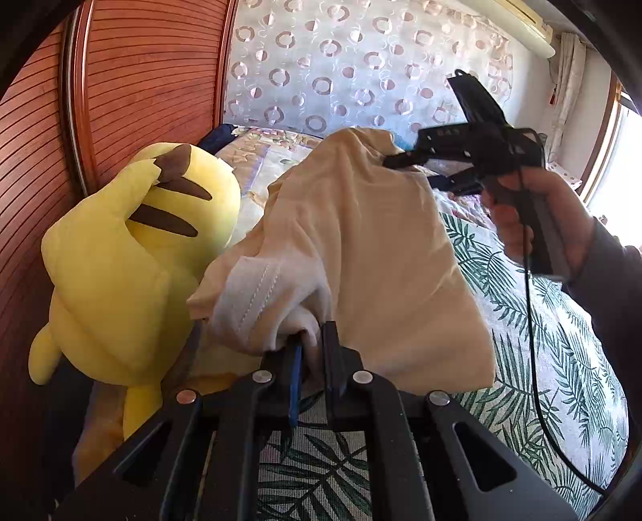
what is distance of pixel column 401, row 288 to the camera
14.7 cm
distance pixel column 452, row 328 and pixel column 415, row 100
192.4 cm
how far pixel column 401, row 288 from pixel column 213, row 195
27.8 cm
